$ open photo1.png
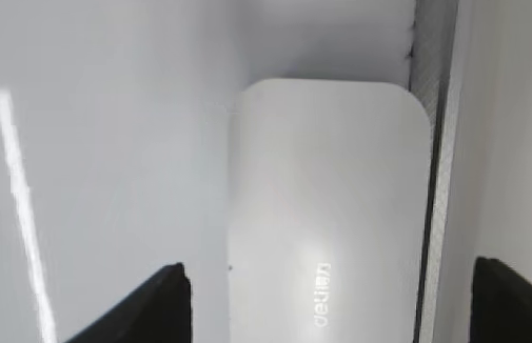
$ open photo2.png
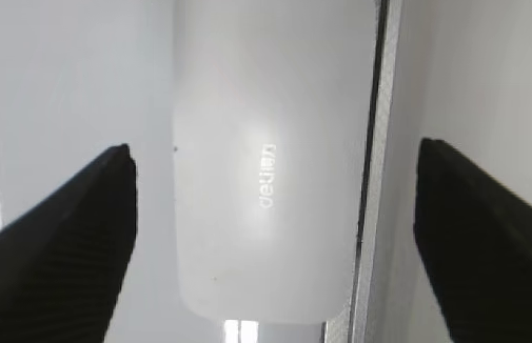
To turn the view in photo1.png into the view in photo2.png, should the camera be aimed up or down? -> down
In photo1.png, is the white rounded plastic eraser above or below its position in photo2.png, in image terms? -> below
